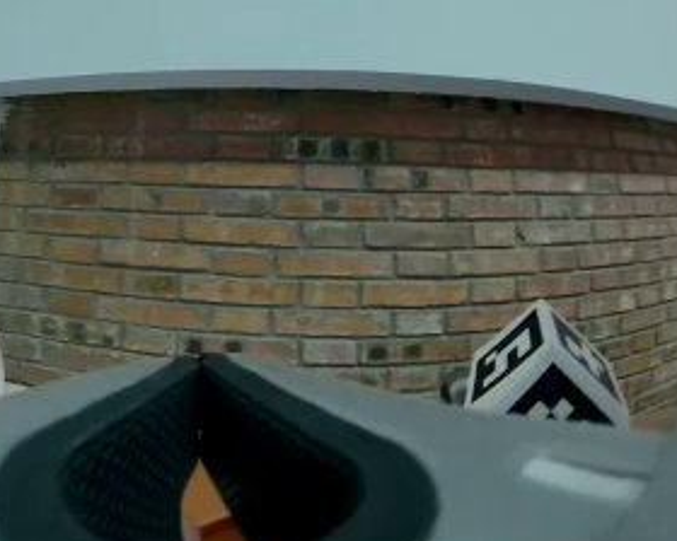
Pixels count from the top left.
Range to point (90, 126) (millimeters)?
approx. 612 millimeters
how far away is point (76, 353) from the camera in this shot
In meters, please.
approx. 0.652 meters
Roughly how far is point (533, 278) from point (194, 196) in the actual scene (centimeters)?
approx. 78.1 centimeters
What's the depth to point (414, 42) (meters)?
approx. 0.609 meters
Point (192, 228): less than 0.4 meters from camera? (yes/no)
no
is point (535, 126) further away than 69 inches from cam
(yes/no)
no
